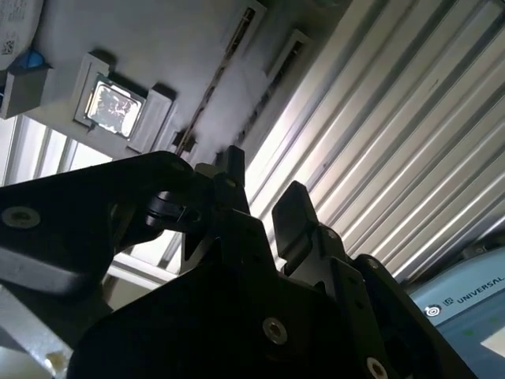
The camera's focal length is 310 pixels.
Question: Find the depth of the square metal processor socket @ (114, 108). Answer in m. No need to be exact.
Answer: approx. 0.23 m

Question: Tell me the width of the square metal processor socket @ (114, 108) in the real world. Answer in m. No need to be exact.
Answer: approx. 0.04 m

